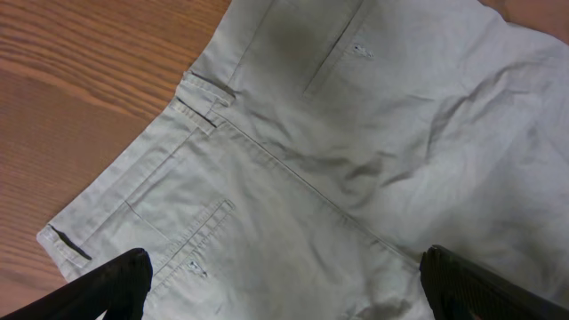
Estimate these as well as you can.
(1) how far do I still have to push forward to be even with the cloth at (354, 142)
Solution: Approx. 212mm.
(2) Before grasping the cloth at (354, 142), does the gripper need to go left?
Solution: No.
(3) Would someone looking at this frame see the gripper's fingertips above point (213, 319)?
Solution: Yes.
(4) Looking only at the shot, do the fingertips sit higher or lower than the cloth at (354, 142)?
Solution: Lower.
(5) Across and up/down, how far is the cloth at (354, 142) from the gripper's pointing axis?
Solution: 72mm to the right / 46mm down.
